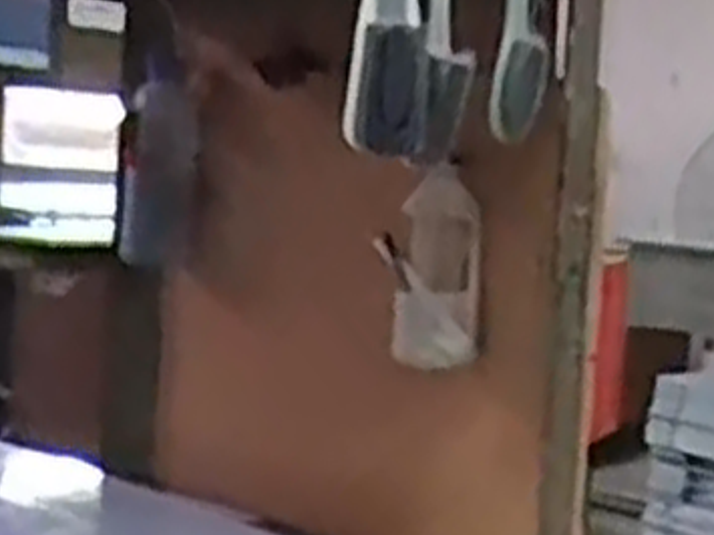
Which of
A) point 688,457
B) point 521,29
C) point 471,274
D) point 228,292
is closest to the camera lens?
point 688,457

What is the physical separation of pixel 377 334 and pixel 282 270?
121 mm

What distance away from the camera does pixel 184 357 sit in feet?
5.105

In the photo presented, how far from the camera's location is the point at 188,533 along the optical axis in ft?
4.670

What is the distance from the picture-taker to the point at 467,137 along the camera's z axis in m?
1.161

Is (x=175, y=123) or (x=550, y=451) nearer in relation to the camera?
(x=550, y=451)

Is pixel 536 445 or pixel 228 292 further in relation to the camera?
pixel 228 292

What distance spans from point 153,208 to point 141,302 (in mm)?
106

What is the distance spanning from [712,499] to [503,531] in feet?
1.564

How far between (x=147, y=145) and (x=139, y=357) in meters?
0.225

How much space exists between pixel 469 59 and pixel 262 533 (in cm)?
52.4

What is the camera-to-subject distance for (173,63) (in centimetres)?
156.2

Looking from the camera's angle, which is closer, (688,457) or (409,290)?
(688,457)

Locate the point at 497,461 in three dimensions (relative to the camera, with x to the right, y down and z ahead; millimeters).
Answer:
(118, 163, 1273)

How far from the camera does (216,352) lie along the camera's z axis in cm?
151.5

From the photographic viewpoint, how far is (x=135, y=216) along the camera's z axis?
1592 millimetres

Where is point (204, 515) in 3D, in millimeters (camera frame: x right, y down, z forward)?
(-142, 231, 1428)

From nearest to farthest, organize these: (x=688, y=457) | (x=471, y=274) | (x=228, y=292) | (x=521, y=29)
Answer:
(x=688, y=457) < (x=521, y=29) < (x=471, y=274) < (x=228, y=292)

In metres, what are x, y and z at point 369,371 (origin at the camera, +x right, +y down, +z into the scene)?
(0.011, 0.091, 1.338)

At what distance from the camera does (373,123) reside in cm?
103.2

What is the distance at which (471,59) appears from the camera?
107.8 centimetres

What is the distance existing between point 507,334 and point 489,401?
0.058 metres

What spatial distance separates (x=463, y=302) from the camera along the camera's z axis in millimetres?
1278
